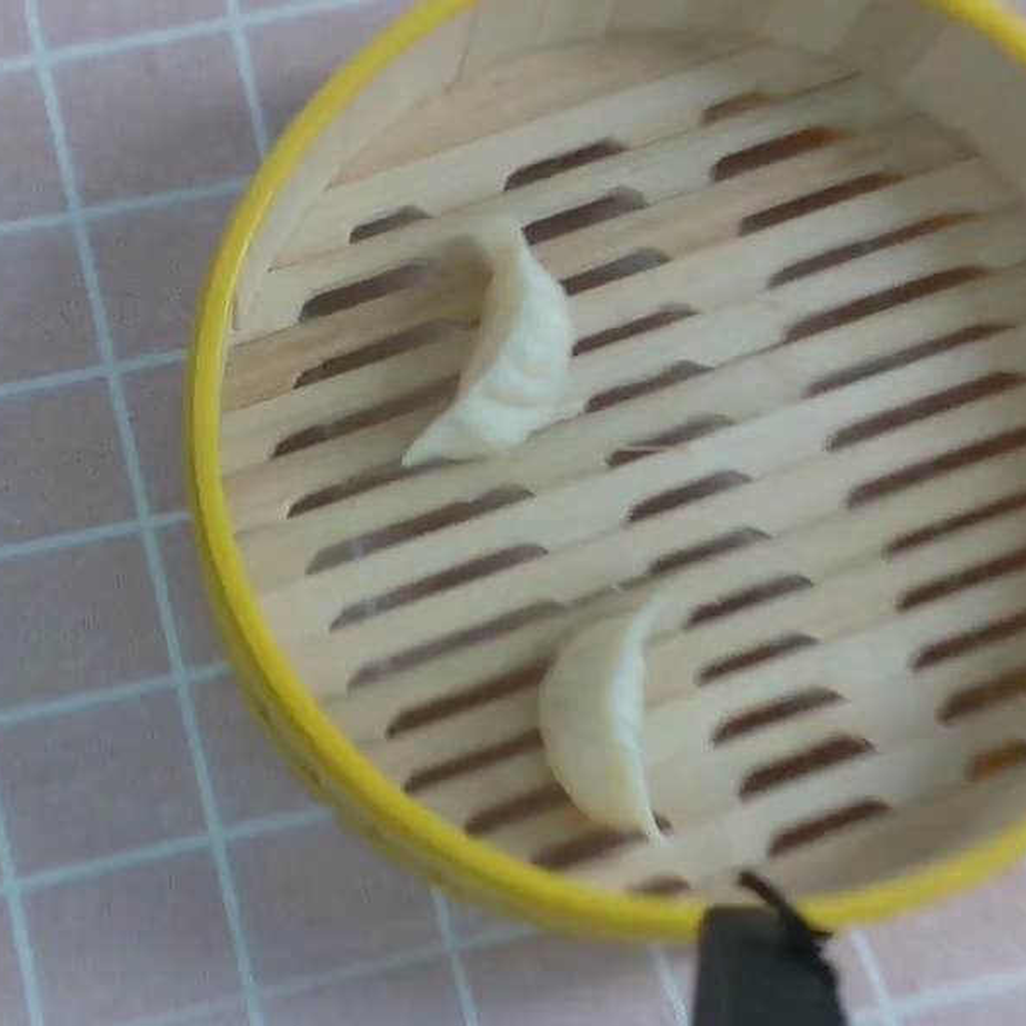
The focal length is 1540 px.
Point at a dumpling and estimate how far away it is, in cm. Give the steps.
Location: (595, 678)
Endpoints: (599, 822), (601, 619)
Size in the image = sqrt((601 - 599)^2 + (822 - 619)^2) = 203 px
Physical size ≈ 4.4 cm
Depth = focal length * physical size / size in the image = 1540 * 4.4 / 203 = 33.4 cm
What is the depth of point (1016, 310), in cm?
35.7
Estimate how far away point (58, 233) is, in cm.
37.4
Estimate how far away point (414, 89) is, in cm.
33.9
